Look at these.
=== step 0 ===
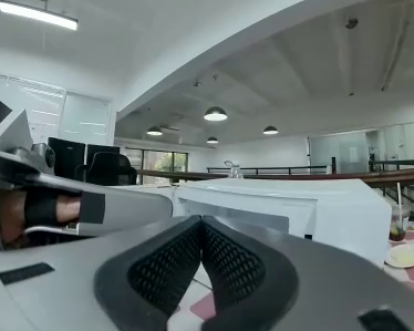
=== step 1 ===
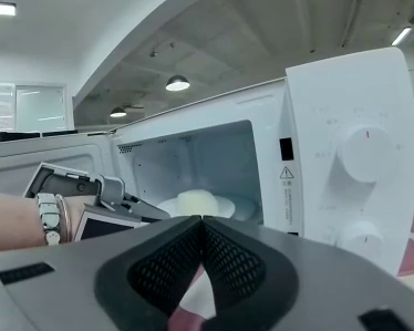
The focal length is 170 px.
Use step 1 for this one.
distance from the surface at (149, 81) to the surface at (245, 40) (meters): 2.8
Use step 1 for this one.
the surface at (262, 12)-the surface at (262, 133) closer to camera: surface at (262, 133)
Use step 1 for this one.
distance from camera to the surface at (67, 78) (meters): 2.3
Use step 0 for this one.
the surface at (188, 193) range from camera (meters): 0.4
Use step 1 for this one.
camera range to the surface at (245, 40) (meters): 3.2
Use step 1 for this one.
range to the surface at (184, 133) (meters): 0.2
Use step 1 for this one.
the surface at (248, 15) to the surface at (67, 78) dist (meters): 3.7
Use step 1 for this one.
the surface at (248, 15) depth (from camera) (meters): 2.4
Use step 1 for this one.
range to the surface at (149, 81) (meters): 4.2
